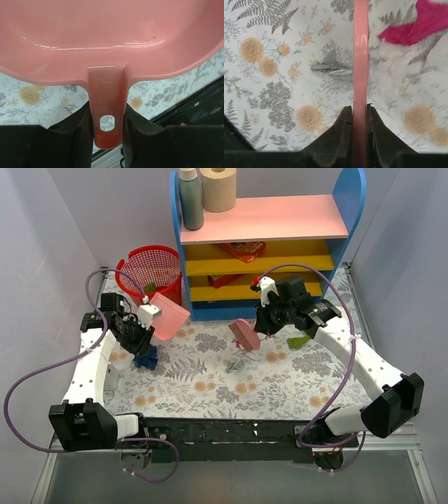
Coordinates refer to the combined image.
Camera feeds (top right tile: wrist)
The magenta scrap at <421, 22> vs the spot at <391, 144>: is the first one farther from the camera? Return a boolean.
True

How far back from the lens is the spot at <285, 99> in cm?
About 39.2 centimeters

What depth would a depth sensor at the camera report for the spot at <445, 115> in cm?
About 32.9 centimeters

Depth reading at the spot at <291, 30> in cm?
About 38.0 centimeters

